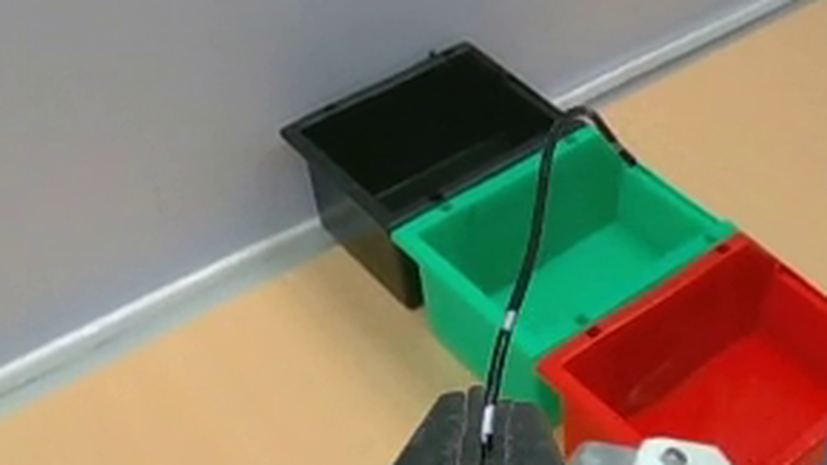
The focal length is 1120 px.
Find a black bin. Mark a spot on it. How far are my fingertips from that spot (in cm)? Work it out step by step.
Where the fingertips would meet: at (491, 417), depth ≈ 14.9 cm
Black bin: at (443, 124), depth ≈ 74.1 cm
Ahead = object depth − fingertip depth = 74.1 − 14.9 = 59.2 cm
Right of the fingertips ≈ -5.5 cm
Down from the fingertips ≈ -13.0 cm
Straight-line distance = √(ahead² + right² + down²) = √(59.2² + (-5.5)² + (-13.0)²) = 60.9 cm
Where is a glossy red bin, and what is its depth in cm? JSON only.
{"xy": [728, 358], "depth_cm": 62.7}
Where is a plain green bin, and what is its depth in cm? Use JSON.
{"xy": [625, 229], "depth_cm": 70.2}
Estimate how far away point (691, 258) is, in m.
0.58
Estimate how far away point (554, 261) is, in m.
0.69
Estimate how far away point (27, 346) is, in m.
0.65
